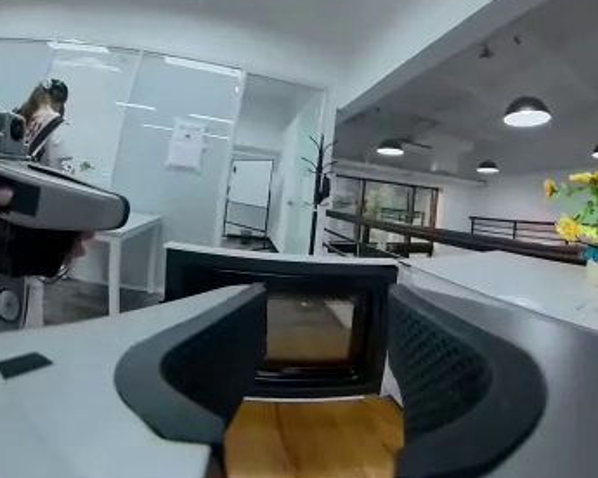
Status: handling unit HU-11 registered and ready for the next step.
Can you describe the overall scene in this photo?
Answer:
This is an indoor space that looks like an office, with glass partition walls, white tables and dark lamps hanging from the ceiling. A gripper reaches toward a black-framed object with a wood-coloured surface below it. A person with long hair stands in the background on the left.
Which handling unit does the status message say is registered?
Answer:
HU-11
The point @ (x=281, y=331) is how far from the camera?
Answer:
About 0.42 meters
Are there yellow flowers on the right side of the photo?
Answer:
Yes, there are.
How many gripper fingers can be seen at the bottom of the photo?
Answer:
Two.
